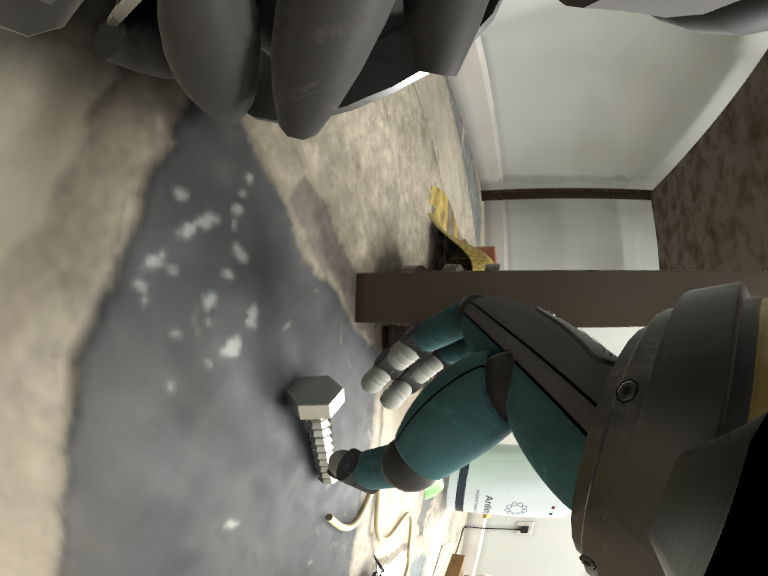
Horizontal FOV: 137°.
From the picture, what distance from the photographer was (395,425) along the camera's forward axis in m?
0.301

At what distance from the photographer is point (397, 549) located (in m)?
0.314

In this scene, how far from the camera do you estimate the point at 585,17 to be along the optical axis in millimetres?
384

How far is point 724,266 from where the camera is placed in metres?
0.524

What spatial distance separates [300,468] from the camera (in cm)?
15.8

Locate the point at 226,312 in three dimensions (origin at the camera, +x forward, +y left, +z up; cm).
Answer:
(11.9, 6.3, -1.0)

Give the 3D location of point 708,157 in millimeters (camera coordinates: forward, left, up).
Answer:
(530, -936, 376)

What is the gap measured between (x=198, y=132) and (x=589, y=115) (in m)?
1.002

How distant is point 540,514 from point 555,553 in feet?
3.984

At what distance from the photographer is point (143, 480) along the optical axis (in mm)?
74

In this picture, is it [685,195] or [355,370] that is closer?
[355,370]

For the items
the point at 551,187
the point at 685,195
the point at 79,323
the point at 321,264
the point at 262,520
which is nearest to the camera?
the point at 79,323

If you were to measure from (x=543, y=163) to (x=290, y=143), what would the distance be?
1.173 m

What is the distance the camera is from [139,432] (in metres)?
0.077

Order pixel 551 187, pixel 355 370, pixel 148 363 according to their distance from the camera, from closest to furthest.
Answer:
pixel 148 363 < pixel 355 370 < pixel 551 187

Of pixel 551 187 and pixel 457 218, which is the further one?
pixel 551 187

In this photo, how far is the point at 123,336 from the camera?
7.6 cm

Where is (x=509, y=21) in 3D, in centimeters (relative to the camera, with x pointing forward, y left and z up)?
(45.3, -25.1, 53.4)

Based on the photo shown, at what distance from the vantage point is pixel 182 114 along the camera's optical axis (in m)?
0.091

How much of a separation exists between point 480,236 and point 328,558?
3.729 ft

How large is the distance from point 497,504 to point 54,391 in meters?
0.693

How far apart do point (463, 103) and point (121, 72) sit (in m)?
0.859

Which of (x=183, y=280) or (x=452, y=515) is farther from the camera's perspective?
(x=452, y=515)
